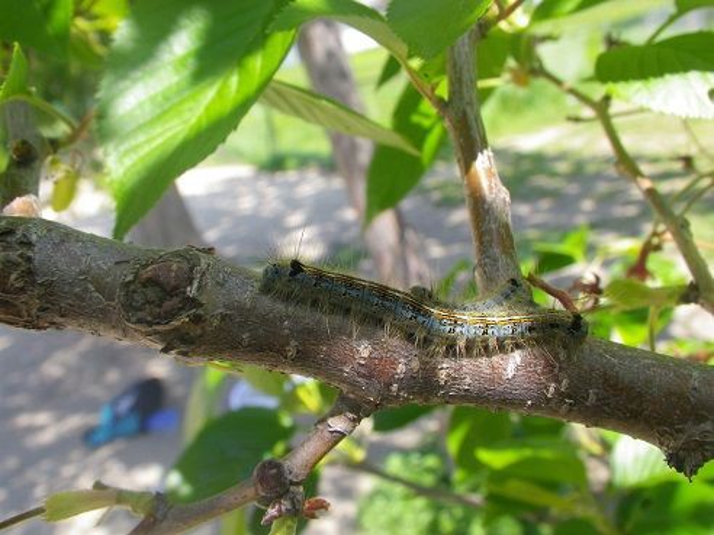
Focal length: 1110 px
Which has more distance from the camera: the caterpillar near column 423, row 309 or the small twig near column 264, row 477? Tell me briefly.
Farther: the caterpillar
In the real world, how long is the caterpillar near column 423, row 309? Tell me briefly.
Maybe 5 cm.
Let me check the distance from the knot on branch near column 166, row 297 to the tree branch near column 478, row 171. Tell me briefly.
Roughly 6 cm.
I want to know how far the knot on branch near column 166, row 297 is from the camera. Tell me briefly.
Its depth is about 15 cm.
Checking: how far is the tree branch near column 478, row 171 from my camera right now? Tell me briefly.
It's about 17 cm away.
